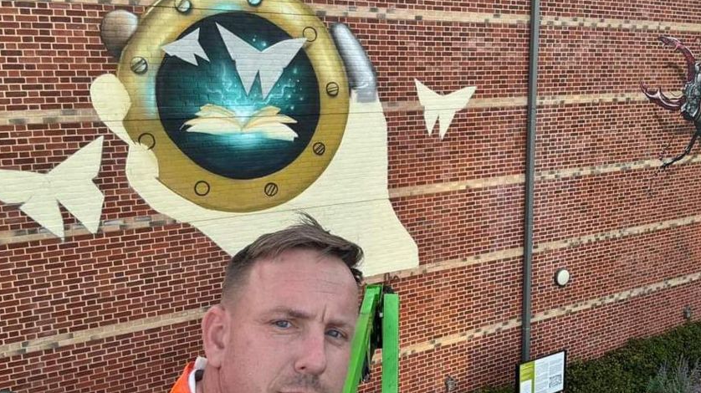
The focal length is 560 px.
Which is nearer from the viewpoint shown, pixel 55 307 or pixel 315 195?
pixel 55 307

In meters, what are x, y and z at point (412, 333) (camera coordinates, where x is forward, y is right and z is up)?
(7.98, 0.90, -1.98)

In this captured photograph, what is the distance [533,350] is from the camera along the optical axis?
9171 millimetres

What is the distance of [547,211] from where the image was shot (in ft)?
29.0

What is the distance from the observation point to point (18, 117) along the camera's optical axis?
17.7 feet

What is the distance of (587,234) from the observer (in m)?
9.34

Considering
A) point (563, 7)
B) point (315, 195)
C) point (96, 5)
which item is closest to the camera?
point (96, 5)

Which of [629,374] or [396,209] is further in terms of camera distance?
[629,374]

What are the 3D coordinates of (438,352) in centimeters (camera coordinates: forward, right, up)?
(827, 133, -234)

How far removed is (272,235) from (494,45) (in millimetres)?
7155

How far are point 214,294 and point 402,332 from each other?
2.76 metres

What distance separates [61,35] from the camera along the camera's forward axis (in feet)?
18.0

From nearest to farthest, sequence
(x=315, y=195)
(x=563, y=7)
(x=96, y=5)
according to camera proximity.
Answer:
(x=96, y=5)
(x=315, y=195)
(x=563, y=7)

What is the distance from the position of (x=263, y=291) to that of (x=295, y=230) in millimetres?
212

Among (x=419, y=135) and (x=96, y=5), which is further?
(x=419, y=135)

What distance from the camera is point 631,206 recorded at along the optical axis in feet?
32.0

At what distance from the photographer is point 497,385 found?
8896 millimetres

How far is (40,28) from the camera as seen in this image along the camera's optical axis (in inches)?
212

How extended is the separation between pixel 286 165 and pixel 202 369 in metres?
5.10

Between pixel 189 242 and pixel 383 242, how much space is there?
2562mm

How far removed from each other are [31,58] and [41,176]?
111 cm

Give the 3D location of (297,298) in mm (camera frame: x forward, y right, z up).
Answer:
(1566, -149, -286)

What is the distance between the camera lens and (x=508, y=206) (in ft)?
28.0
